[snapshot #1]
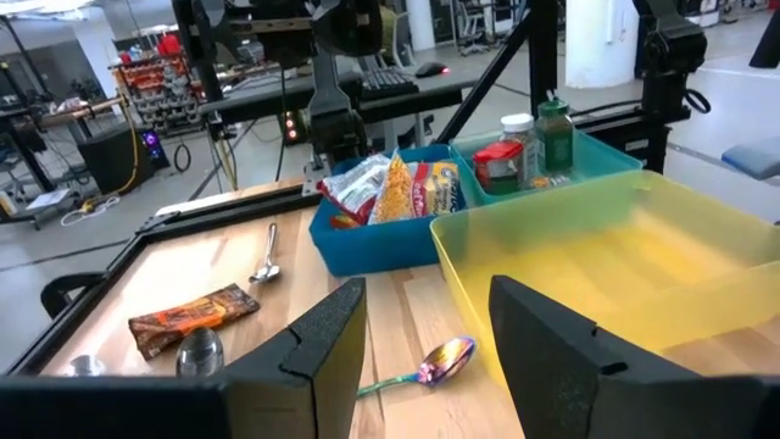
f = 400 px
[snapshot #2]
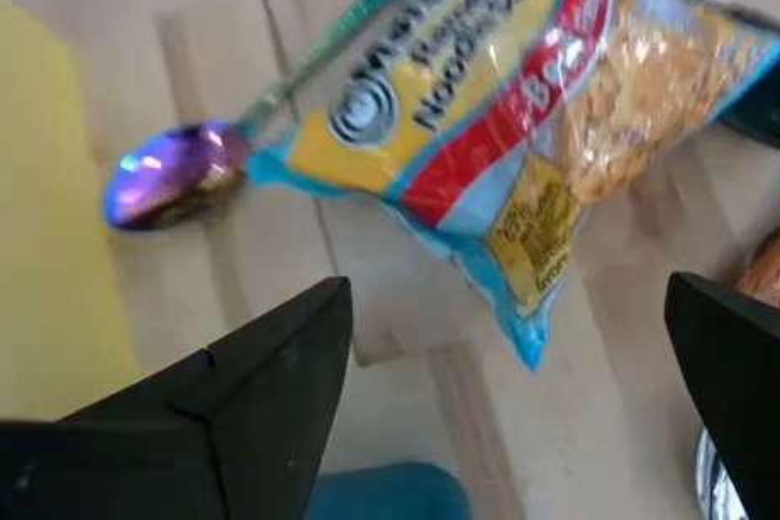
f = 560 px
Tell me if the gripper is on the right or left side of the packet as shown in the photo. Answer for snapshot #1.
Right
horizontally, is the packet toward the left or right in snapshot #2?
Right
